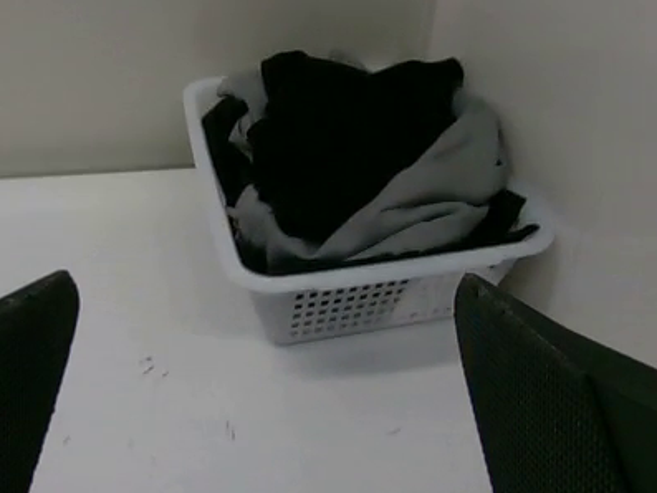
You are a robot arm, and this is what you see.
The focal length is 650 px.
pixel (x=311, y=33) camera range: 70.4 cm
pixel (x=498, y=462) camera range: 12.1 cm
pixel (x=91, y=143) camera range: 73.6 cm
